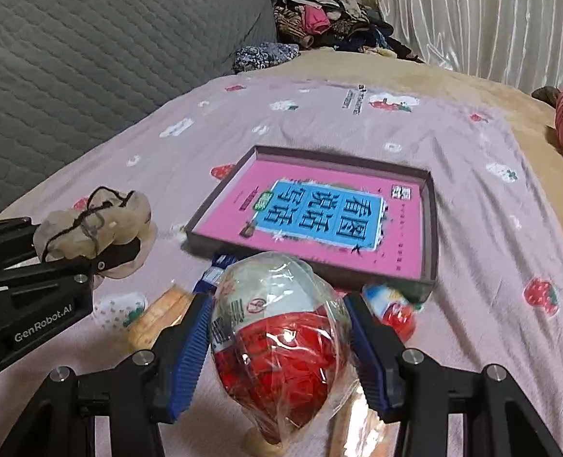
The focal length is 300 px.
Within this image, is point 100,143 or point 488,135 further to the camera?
point 100,143

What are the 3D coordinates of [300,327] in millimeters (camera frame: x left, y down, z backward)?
(-6, 31, -89)

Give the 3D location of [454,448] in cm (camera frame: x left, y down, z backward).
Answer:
(-14.3, 18.3, -16.3)

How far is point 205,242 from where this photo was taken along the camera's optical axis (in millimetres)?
353

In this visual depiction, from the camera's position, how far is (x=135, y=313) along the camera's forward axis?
0.291 m

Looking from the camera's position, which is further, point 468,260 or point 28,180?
point 28,180

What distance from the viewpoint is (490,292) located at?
277mm

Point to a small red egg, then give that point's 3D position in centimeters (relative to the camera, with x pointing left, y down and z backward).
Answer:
(393, 310), at (-9.4, 7.0, -23.1)

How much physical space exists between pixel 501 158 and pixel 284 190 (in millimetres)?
472

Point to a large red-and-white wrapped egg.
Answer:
[277, 339]

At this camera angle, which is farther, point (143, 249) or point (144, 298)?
point (144, 298)

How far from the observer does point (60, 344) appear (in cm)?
25.0

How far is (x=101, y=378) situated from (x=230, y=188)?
0.401 metres

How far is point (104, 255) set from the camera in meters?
0.143

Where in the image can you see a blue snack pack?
[214, 272]

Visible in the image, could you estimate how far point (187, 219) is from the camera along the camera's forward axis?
0.411 meters

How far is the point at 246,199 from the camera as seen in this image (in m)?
0.439

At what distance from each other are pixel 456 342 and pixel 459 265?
0.356ft

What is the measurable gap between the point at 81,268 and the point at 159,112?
2.379 ft

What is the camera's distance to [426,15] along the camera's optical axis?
166.5 cm
